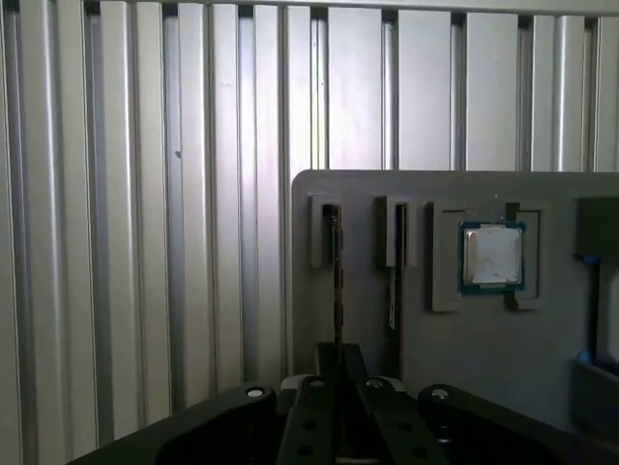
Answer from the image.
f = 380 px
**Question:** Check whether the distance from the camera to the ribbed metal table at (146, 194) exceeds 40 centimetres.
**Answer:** No.

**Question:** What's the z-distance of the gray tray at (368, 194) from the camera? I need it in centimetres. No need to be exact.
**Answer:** 20 centimetres.

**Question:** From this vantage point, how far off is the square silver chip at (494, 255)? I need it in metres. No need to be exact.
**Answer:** 0.20 metres.

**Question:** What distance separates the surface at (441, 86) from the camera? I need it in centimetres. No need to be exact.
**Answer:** 21 centimetres.

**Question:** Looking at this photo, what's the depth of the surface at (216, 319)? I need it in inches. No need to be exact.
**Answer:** 8 inches.

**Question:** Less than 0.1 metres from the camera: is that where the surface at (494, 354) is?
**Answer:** No.

